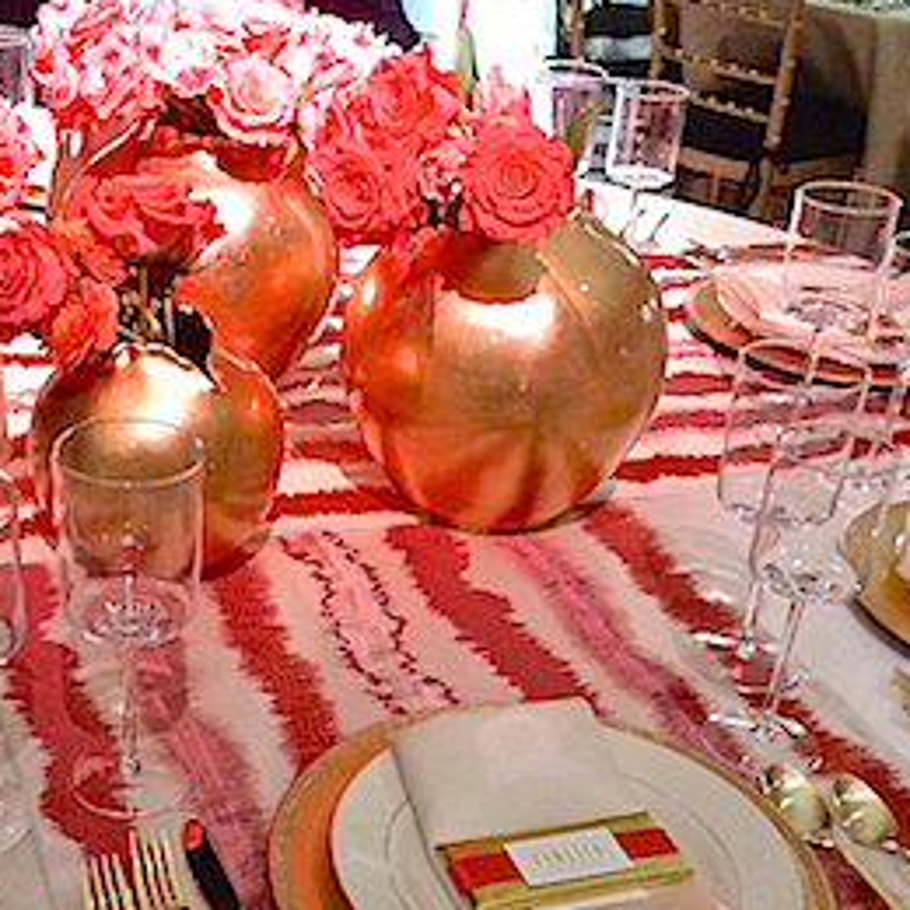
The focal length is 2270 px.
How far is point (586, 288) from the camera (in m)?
1.518
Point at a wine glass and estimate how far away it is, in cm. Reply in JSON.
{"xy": [127, 575], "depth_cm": 129.6}
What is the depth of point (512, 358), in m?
1.514
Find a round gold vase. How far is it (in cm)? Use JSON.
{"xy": [505, 372], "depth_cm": 151.6}
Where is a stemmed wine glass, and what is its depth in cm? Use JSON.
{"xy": [796, 554], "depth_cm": 138.1}
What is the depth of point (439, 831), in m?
1.230
